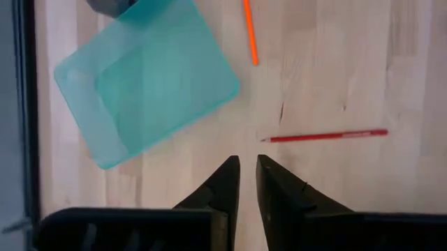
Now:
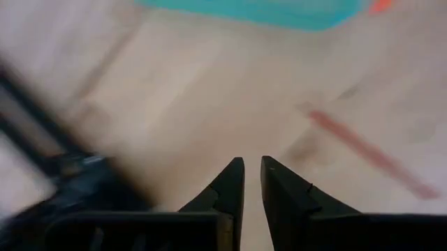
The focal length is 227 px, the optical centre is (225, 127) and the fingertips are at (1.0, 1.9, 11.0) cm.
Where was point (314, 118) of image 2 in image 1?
[277, 140]
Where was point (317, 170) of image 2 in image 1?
[306, 171]
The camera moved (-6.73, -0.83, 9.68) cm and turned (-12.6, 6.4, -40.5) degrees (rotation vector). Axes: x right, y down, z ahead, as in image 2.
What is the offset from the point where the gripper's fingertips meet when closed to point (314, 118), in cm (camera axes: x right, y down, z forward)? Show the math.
Same point in image 1: (277, 140)
Lens distortion: small
With the camera's turn undone = (277, 140) rotated by (12.6, -6.4, 40.5) degrees = (249, 116)
Parallax in x = 249 − 314 = -65 px
Pixels from centre = 249 − 225 = 24 px
Depth = (focal length × move right − pixels from centre × move ahead) / parallax = (227 × (-6.73) − 24 × 9.68) / (-65) = (-1527.71 − 232.32) / (-65) = -1760.03 / (-65) = 27.1 cm
Right of the camera = (x − centre x) × depth / focal length = (314 − 225) × 27.1 / 227 = 10.6 cm
Down from the camera = (y − centre y) × depth / focal length = (118 − 127) × 27.1 / 227 = -1.1 cm
From the fingertips = (right, down, depth) − fingertips = (10.6, -1.1, 27.1) − (1.0, 1.9, 11.0) = (9.6, -3.0, 16.1) cm
Between the fingers? no
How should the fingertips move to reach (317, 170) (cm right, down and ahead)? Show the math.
Same point in image 1: (306, 171)
Lens distortion: small
With the camera's turn undone = (306, 171) rotated by (12.6, -6.4, 40.5) degrees = (250, 155)
Parallax in x = 250 − 317 = -67 px
Pixels from centre = 250 − 225 = 25 px
Depth = (focal length × move right − pixels from centre × move ahead) / parallax = (227 × (-6.73) − 25 × 9.68) / (-67) = (-1527.71 − 242) / (-67) = -1769.71 / (-67) = 26.4 cm
Right of the camera = (x − centre x) × depth / focal length = (317 − 225) × 26.4 / 227 = 10.7 cm
Down from the camera = (y − centre y) × depth / focal length = (170 − 127) × 26.4 / 227 = 5.0 cm
From the fingertips = (right, down, depth) − fingertips = (10.7, 5.0, 26.4) − (1.0, 1.9, 11.0) = (9.7, 3.1, 15.4) cm
Between the fingers? no
